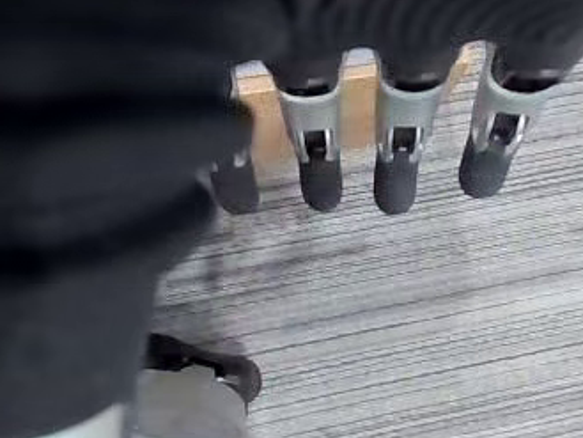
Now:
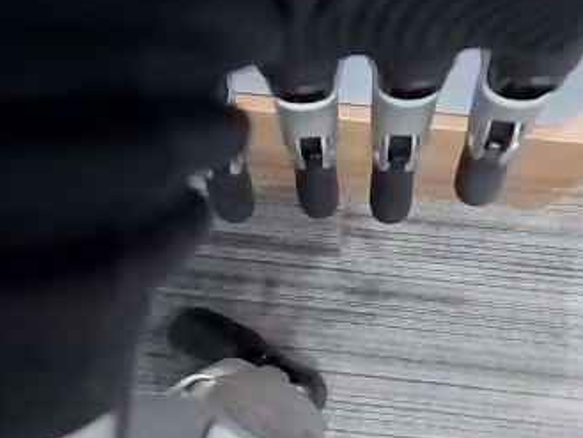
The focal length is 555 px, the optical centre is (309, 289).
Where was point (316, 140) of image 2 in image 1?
on the gripper
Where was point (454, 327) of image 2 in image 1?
[364, 273]
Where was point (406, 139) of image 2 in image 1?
on the gripper
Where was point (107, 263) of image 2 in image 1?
on the gripper
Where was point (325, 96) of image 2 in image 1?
on the gripper
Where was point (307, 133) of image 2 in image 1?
on the gripper
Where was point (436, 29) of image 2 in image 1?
on the gripper
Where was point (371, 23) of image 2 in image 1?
on the gripper
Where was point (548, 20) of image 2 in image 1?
on the gripper
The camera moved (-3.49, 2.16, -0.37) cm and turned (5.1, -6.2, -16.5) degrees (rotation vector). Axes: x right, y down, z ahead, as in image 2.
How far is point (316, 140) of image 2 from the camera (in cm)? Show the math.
In image 1: it moves with the camera, so can't triangulate
Estimated depth ~ 16.5 cm
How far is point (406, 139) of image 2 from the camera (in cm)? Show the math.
In image 1: it moves with the camera, so can't triangulate
Estimated depth ~ 18.2 cm
